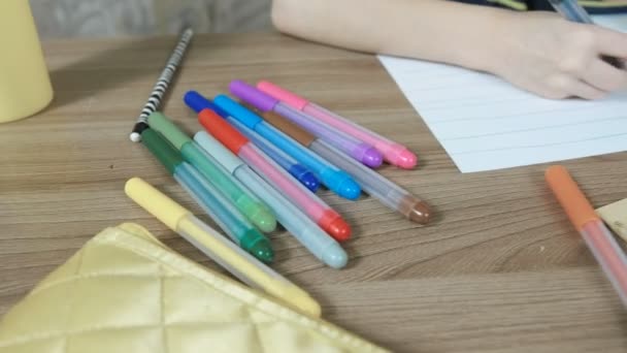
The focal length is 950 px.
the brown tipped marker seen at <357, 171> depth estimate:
60.2 centimeters
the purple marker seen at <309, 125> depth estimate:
65.2 centimeters
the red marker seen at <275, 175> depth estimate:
59.2 centimeters
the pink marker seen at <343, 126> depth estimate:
64.6 centimeters
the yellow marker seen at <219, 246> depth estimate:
53.3 centimeters
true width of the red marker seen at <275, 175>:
1.1 centimeters
